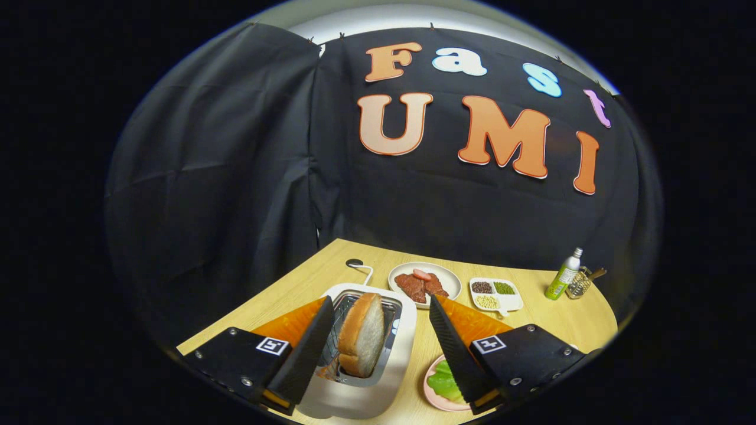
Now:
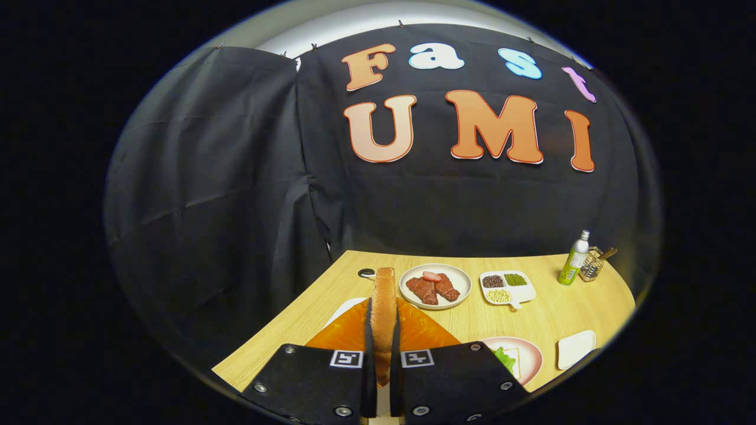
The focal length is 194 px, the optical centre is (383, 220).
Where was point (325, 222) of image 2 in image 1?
[319, 207]
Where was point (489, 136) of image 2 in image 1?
[498, 145]
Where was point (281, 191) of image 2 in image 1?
[280, 170]
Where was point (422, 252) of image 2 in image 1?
[413, 250]
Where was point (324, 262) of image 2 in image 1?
[311, 247]
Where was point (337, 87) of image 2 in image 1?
[356, 76]
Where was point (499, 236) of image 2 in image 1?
[492, 244]
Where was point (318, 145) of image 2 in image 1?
[326, 130]
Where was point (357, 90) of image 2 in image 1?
[376, 81]
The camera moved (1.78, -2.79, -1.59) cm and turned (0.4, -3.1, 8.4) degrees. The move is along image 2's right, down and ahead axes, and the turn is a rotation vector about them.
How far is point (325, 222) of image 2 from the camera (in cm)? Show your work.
Match in image 1: (319, 207)
Lens distortion: small
Without the rotation = (319, 207) rotated by (-0.4, 3.1, -8.4) degrees = (329, 217)
Parallax in y = 217 − 222 = -5 px, too small to triangulate
Estimated depth ≈ 91.9 cm
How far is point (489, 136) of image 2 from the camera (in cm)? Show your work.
Match in image 1: (498, 145)
Lens distortion: too large to triangulate
Estimated depth ≈ 56.8 cm
